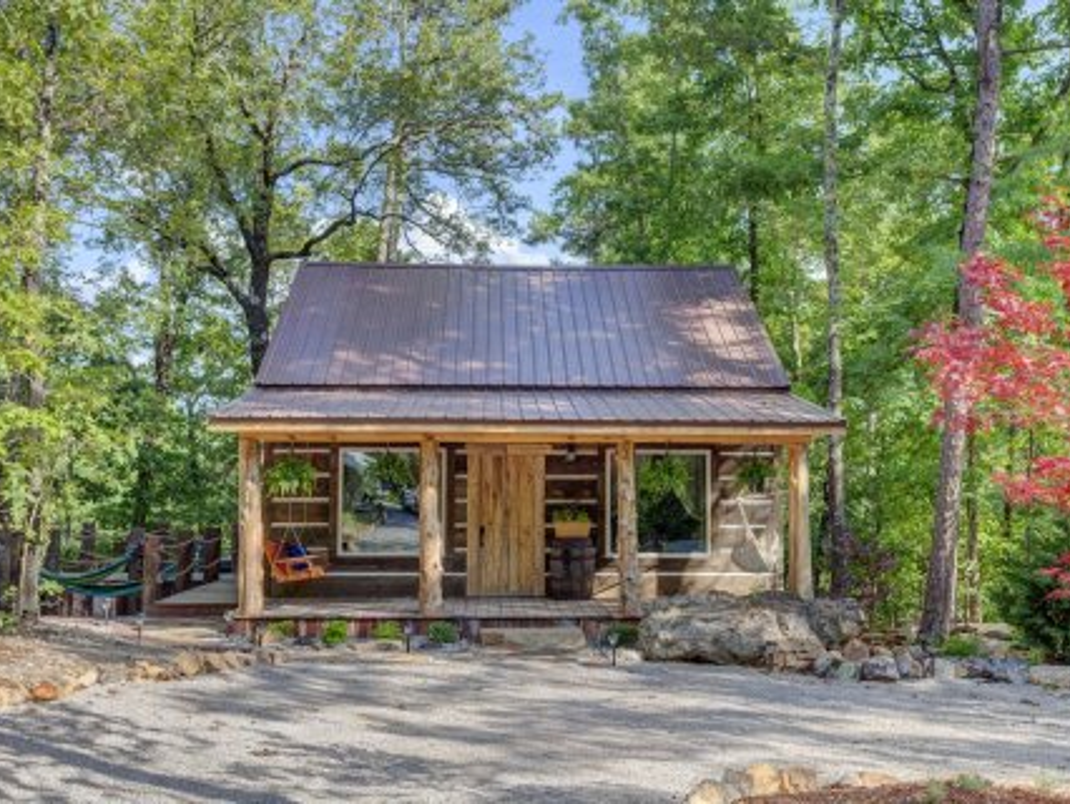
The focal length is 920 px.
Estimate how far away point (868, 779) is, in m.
5.215
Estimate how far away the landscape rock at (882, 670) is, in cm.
918.4
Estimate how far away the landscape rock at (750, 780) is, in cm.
505.9
